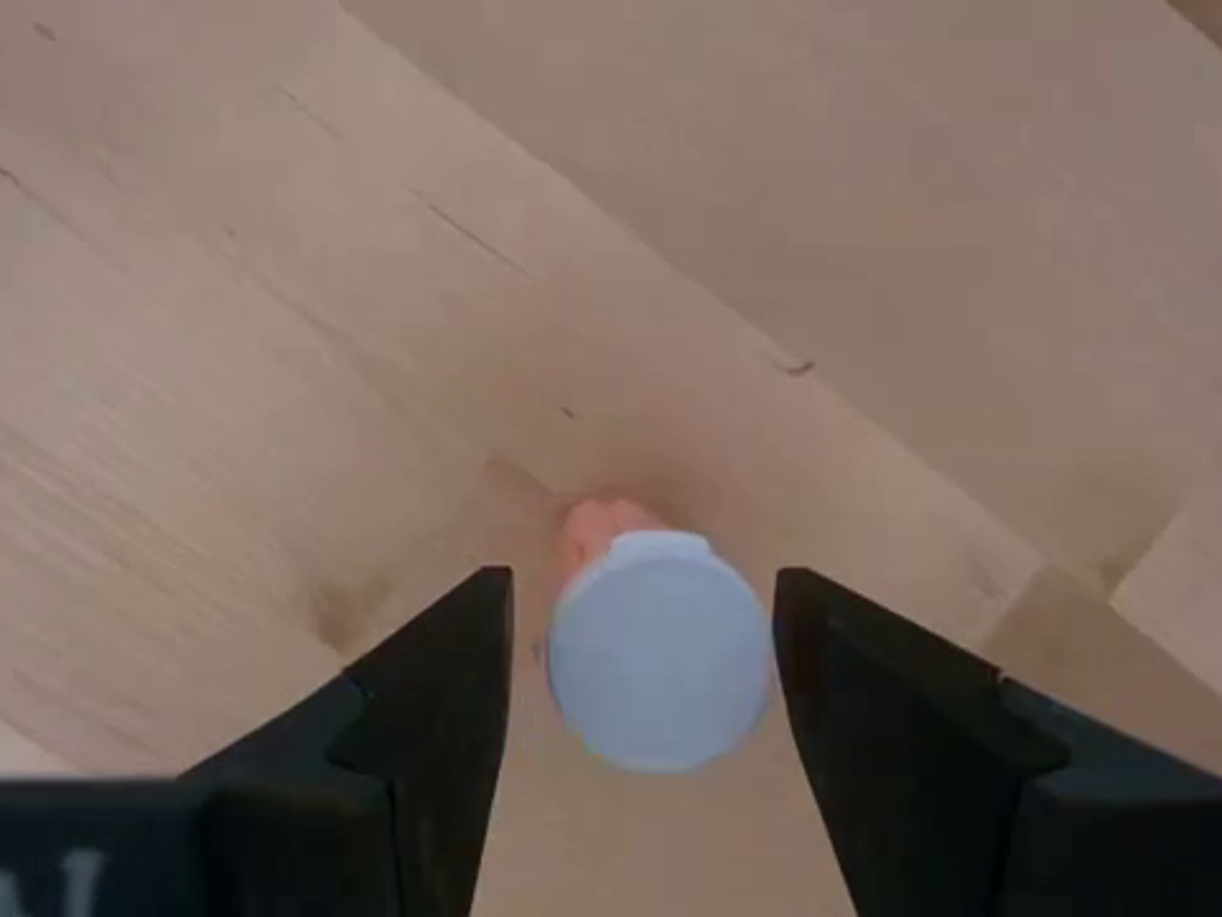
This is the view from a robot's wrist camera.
From this photo, how wide is the pink white-capped bottle?
Answer:
2.6 cm.
Distance of the pink white-capped bottle from the lens?
Options: 19.7 cm | 9.6 cm
Answer:
9.6 cm
